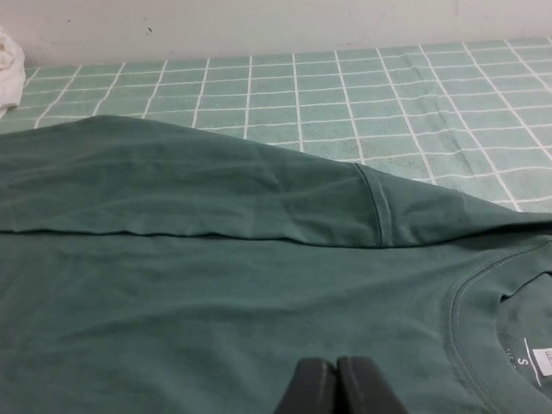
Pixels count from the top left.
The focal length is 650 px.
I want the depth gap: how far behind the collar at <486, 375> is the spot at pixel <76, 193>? 176 millimeters.
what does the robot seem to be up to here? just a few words folding a garment
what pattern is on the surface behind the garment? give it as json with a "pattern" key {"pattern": "white grid lines"}
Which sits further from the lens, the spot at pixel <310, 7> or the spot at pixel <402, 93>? The spot at pixel <310, 7>.
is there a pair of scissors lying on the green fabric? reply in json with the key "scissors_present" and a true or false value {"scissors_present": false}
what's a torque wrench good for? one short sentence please it tightens bolts to a set amount of torque.
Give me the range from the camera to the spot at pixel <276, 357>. 325 millimeters.
